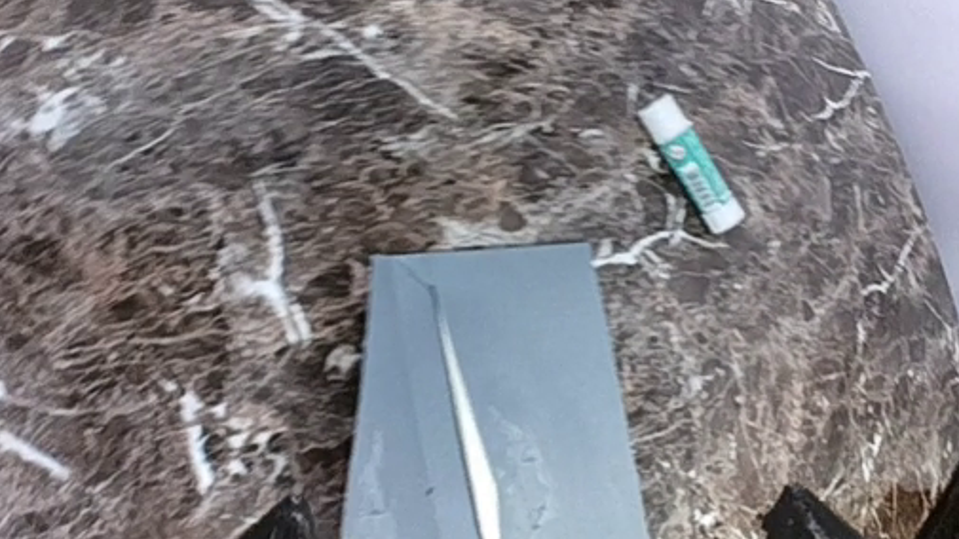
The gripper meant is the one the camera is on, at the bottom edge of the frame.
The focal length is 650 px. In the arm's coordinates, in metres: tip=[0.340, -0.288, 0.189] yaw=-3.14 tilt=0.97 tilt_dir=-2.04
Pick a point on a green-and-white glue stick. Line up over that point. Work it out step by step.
Green-and-white glue stick: at (675, 135)
Going straight down, the gripper lands at: (296, 475)
Error right in the picture: about 0.199 m
Error up in the picture: about 0.192 m
Picture right, in the arm's axes = (cos(yaw), sin(yaw)) = (cos(-3.14), sin(-3.14)) = (-1.000, -0.002)
Picture up, in the arm's axes = (-sin(yaw), cos(yaw)) = (0.002, -1.000)
Move = error right * picture right + error up * picture up = 0.199 * (-1.000, -0.002) + 0.192 * (0.002, -1.000) = (-0.199, -0.192) m
Target = tip + move = (0.340, -0.288) + (-0.199, -0.192) = (0.141, -0.480) m
Distance to move = sqrt((-0.199)^2 + (-0.192)^2) = 0.277 m
Already lined up (within 0.02 m)? 0.277 >= 0.02, so no
